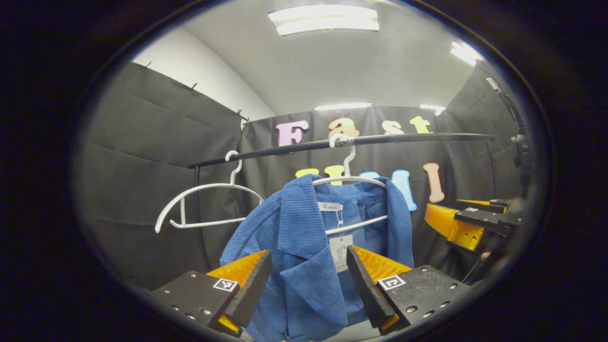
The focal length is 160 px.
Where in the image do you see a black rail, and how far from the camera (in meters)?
(403, 137), 0.251 meters

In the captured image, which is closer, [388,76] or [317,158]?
[317,158]

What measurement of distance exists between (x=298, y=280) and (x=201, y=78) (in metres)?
2.285

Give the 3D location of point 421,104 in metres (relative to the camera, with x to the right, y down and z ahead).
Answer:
(2.373, -1.590, 2.066)

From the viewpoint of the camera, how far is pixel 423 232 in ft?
1.908

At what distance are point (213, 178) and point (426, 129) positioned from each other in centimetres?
162.8

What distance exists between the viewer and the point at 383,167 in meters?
0.845

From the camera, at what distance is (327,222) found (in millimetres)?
242

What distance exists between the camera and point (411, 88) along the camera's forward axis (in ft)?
5.882

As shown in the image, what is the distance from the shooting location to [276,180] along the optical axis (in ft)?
3.494

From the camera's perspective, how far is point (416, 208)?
661 mm

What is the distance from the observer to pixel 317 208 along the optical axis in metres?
0.187

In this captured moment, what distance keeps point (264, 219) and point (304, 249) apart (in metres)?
0.069

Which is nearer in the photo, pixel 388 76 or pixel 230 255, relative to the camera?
pixel 230 255

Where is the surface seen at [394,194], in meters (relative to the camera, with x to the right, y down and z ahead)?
(0.183, 0.049, 0.265)

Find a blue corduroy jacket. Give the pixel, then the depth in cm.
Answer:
(297, 247), 16.8 cm

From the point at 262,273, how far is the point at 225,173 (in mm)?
1170

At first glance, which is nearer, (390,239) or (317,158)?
(390,239)

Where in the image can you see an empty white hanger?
(204, 204)

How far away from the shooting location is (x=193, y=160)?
843 millimetres
